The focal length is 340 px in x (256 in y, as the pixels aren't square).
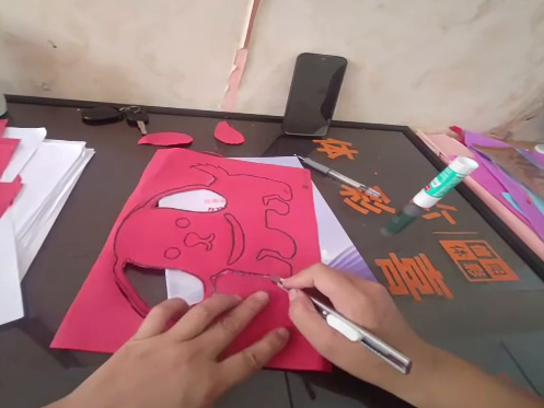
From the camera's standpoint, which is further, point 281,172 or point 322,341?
point 281,172

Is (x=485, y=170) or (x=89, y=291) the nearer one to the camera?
(x=89, y=291)

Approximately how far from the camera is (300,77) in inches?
18.81

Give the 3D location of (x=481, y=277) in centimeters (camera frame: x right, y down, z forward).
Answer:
(22.1, 10.1, 40.3)

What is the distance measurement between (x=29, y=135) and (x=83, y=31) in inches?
7.40

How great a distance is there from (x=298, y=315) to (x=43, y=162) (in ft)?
1.126

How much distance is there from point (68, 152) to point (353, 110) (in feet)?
1.454

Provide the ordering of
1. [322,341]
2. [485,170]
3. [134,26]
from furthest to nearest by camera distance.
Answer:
[485,170] → [134,26] → [322,341]

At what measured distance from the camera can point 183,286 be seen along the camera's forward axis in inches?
11.98

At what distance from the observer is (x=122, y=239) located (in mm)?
320

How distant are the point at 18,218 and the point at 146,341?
0.659 ft

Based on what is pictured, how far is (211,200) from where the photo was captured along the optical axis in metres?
0.386

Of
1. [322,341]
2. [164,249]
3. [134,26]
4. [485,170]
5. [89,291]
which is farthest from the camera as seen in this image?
[485,170]

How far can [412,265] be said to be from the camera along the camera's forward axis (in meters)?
0.392

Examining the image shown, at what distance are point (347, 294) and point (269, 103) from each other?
42.3cm

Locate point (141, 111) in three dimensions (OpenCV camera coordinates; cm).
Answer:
(-19.9, -18.7, 48.7)

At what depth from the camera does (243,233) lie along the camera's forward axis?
36.3cm

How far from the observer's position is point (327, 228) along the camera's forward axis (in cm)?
39.5

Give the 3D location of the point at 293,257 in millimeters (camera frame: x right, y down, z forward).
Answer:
(20, 69, 354)

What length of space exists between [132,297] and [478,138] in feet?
2.250

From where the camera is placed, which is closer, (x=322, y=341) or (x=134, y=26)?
(x=322, y=341)

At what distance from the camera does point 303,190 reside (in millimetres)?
432

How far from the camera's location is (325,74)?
48.0cm
